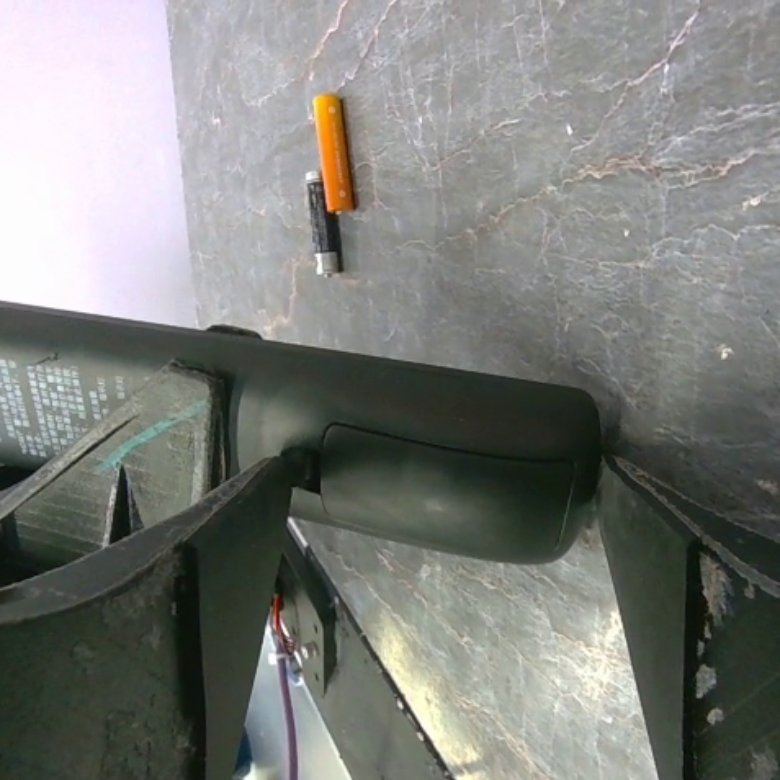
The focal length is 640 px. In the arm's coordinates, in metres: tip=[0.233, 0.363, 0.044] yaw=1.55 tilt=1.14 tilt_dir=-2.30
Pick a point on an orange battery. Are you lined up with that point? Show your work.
Orange battery: pixel (327, 107)
Going straight down, the gripper lands at: (440, 471)
Offset right in the image ≈ -0.121 m
Offset up in the image ≈ 0.100 m
Image right, in the arm's axes = (cos(yaw), sin(yaw)) = (cos(1.55), sin(1.55)) = (0.021, 1.000)
Image up, in the arm's axes = (-sin(yaw), cos(yaw)) = (-1.000, 0.021)
Move = offset right × image right + offset up × image up = -0.121 × (0.021, 1.000) + 0.100 × (-1.000, 0.021) = (-0.103, -0.119) m
New position = tip + move = (0.233, 0.363) + (-0.103, -0.119) = (0.130, 0.244) m
Distance to move = √((-0.103)² + (-0.119)²) = 0.157 m
Lined up (within 0.02 m)? 0.157 ≥ 0.02, so no
